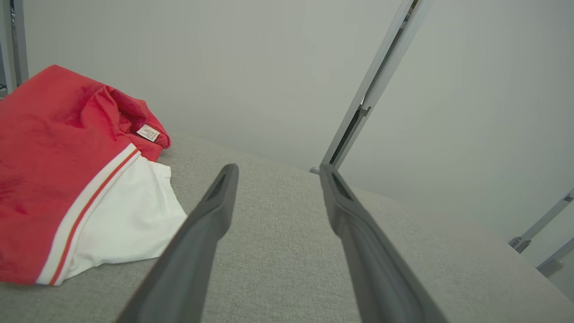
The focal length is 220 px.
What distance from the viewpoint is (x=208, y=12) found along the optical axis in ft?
2.023

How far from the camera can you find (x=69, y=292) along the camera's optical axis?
0.542ft

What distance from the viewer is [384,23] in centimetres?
62.7

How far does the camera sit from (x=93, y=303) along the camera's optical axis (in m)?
0.165

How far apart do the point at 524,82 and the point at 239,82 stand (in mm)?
954

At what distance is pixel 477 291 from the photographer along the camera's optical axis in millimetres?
348

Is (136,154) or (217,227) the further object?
(136,154)

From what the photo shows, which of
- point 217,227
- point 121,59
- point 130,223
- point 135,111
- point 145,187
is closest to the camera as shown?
point 217,227

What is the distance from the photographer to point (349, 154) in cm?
84.5

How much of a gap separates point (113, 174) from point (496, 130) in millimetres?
1120

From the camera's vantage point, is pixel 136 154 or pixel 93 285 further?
pixel 136 154

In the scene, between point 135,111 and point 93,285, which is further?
point 135,111

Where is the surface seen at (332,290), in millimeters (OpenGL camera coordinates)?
(51, -138, -253)

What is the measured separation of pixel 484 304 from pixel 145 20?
101.9 centimetres

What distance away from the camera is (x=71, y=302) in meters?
0.161

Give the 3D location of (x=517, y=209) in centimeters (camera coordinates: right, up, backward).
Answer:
(104.9, -17.4, -96.2)

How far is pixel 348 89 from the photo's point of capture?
2.347 feet

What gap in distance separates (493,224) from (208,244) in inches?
54.38

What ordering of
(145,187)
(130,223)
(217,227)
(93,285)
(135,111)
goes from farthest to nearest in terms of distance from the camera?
(135,111), (145,187), (130,223), (93,285), (217,227)

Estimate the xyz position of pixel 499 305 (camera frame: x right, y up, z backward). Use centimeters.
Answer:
(34.4, -21.7, -33.8)

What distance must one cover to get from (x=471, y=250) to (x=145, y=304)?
0.609m

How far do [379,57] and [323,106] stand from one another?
22.1 centimetres

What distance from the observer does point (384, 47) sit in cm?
65.8
